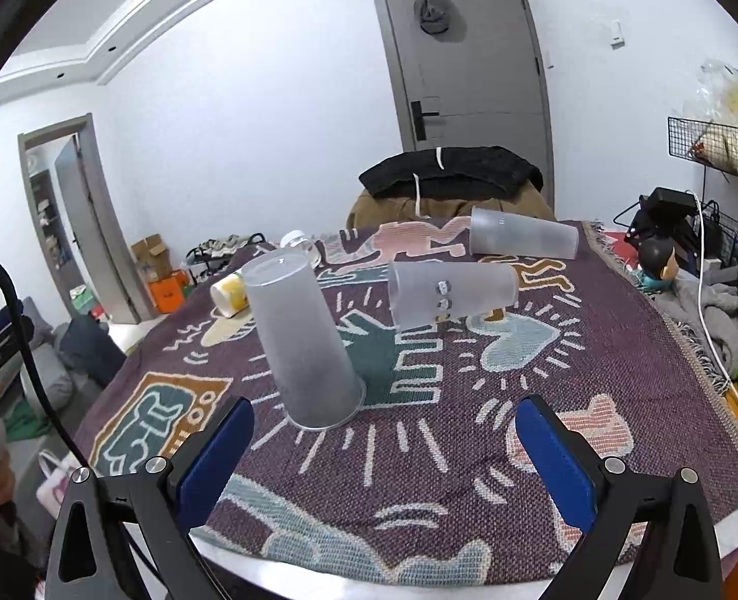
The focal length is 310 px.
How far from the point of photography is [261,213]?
2033 millimetres

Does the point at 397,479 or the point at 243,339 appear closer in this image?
the point at 397,479

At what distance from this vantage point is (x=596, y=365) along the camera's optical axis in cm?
25.1

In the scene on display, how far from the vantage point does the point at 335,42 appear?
4.510ft

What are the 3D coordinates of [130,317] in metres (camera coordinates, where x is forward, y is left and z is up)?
(2.518, 2.443, -0.155)

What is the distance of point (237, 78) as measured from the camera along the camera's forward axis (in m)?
1.54

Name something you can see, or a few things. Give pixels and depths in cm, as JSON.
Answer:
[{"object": "frosted plastic cup", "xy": [305, 344], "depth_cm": 24.4}, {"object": "black jacket", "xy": [449, 172], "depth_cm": 76.8}, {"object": "patterned cloth", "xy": [480, 431], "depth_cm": 23.4}]

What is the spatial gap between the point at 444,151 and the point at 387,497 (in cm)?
84.3

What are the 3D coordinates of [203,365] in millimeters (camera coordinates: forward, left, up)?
(395, 235, -91)

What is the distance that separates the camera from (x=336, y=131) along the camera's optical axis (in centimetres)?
168.1

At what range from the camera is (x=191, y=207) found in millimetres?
2082

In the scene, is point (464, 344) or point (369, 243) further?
point (369, 243)

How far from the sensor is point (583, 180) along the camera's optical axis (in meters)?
1.17

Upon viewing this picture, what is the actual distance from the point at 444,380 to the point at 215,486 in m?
0.26

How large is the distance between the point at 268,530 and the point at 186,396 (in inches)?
8.91

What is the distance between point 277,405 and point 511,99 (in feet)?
6.18

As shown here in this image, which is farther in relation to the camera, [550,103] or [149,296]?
[149,296]

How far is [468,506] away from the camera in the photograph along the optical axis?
0.18m
